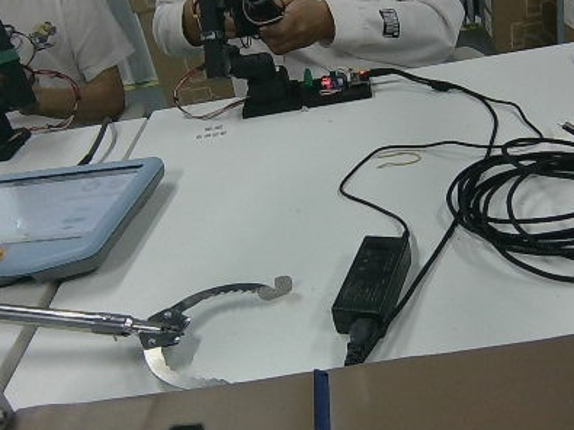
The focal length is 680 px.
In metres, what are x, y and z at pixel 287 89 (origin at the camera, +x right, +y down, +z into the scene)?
(0.000, -0.190, 1.021)

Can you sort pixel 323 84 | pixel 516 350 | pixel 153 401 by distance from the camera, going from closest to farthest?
pixel 516 350 → pixel 153 401 → pixel 323 84

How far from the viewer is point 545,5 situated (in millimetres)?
2710

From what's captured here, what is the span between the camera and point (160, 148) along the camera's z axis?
99.2 cm

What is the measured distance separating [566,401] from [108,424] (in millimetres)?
290

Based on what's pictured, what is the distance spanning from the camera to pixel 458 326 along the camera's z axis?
566 mm

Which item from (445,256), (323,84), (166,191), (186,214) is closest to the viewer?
(445,256)

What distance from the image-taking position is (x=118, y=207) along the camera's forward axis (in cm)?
79.2

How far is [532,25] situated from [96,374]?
2.650m

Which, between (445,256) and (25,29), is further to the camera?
(25,29)

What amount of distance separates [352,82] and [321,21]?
0.212 metres

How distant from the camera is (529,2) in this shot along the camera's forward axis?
272.2 cm

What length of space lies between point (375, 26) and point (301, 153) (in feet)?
1.402

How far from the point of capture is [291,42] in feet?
3.814

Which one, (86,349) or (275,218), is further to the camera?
(275,218)

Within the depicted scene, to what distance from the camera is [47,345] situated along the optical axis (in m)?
0.668

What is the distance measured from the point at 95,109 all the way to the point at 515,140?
87.0cm

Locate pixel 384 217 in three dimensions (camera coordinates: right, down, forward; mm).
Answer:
(105, 2, 724)

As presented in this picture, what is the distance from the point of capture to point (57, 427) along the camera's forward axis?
0.467 metres

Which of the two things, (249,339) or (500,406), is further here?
(249,339)

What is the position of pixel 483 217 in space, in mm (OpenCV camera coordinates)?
(197, 2, 666)

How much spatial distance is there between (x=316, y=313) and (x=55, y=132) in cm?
67.2

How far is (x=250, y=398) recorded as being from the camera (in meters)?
0.451
